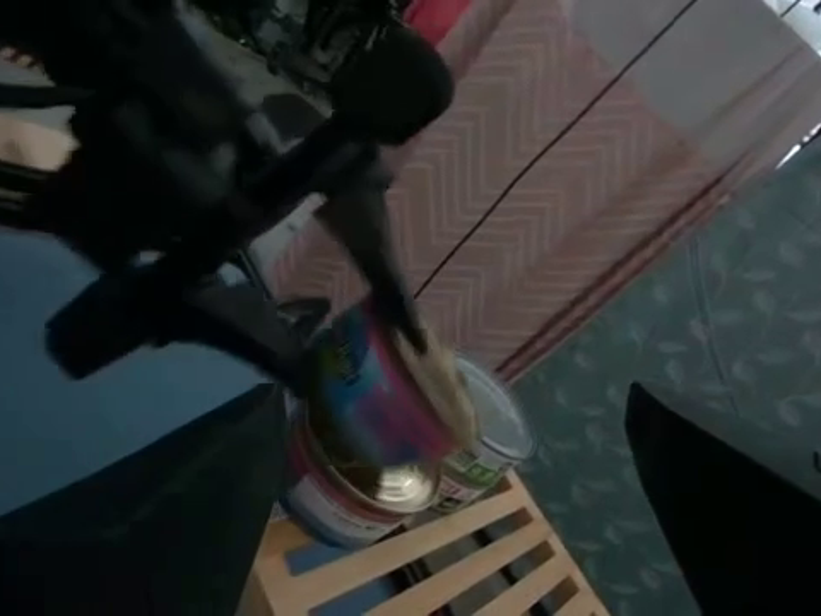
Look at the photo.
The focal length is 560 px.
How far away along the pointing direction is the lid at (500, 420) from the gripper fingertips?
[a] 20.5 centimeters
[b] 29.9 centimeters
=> [a] 20.5 centimeters
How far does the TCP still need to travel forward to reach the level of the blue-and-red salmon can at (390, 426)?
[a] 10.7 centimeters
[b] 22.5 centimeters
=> [a] 10.7 centimeters
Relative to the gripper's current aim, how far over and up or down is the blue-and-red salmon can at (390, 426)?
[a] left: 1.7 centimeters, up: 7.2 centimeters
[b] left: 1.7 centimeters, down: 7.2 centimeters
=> [b] left: 1.7 centimeters, down: 7.2 centimeters
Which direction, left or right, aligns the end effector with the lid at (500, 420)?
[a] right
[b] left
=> [a] right
